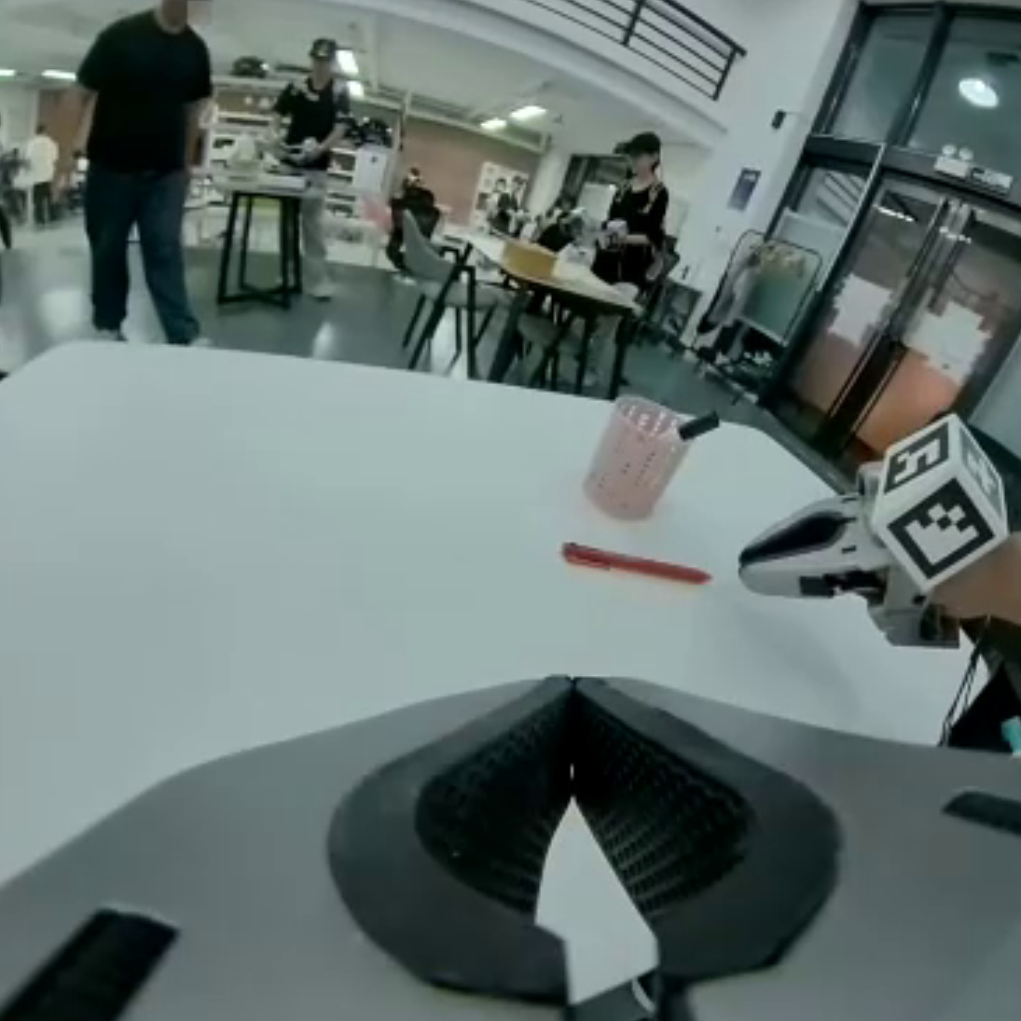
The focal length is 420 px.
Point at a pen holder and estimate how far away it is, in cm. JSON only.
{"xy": [636, 460], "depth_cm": 39.8}
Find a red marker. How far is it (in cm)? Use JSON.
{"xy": [580, 555], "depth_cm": 36.1}
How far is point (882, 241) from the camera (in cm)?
285.7
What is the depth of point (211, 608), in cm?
20.7
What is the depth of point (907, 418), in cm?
277.8
